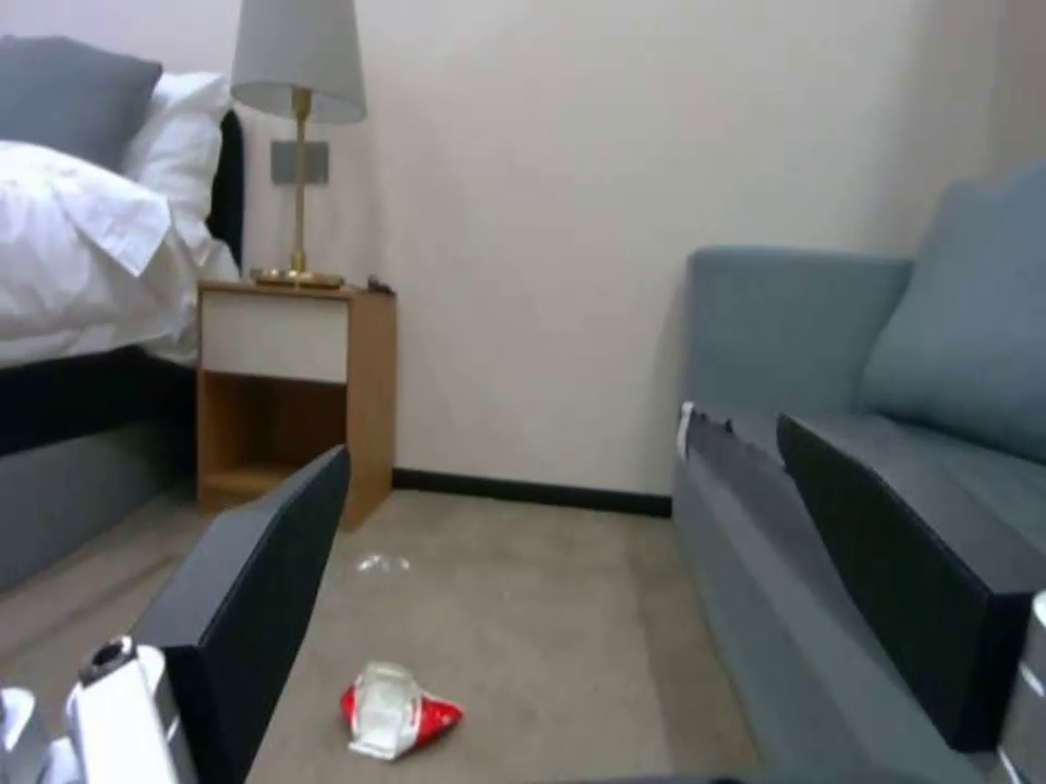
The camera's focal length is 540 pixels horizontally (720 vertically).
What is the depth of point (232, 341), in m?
1.25
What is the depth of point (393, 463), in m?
1.57
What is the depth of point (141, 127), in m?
1.34
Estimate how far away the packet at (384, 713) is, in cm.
67.5
